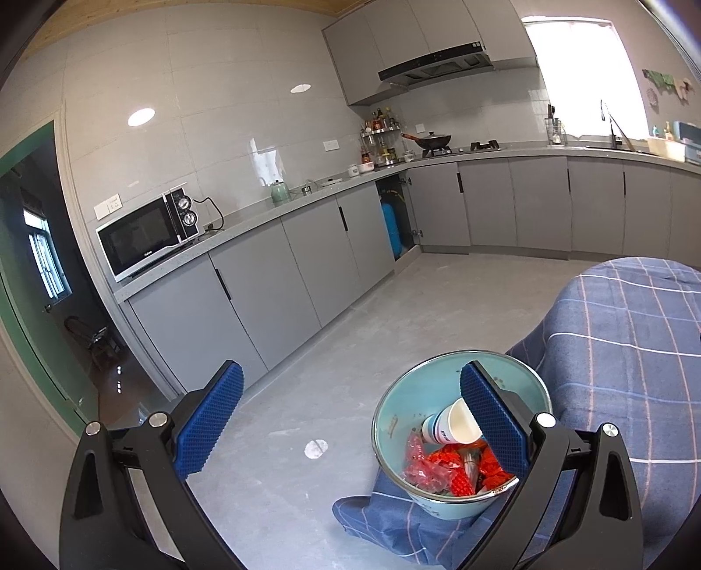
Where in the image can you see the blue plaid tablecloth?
(622, 333)

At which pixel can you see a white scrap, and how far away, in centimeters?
[316,447], 90.6 centimeters

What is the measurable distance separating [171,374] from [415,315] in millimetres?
1292

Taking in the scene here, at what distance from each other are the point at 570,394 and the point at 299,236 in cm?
127.7

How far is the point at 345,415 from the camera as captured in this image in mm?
1025

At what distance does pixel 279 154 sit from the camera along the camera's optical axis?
1788 millimetres

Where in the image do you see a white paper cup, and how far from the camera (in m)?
[454,425], 0.317 m

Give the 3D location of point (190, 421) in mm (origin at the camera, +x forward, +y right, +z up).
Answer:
(67, -51, -42)

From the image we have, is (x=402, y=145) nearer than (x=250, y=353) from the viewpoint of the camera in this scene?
No

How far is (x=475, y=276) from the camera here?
1703mm

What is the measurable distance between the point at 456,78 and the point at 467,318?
2.066 meters

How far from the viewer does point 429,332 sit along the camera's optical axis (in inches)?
53.63

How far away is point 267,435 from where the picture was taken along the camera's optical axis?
1.001 m

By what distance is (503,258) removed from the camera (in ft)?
5.872

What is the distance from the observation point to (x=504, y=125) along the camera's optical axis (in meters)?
1.707

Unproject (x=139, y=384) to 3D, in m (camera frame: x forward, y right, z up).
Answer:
(1.518, -1.645, -0.747)

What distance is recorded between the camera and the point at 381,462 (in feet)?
0.800

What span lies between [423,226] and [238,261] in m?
1.567

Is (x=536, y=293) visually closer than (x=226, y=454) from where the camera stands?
No

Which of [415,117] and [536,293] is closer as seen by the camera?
[536,293]

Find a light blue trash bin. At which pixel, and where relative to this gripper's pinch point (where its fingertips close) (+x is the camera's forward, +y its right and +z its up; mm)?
(397,421), offset (220, 66, -156)
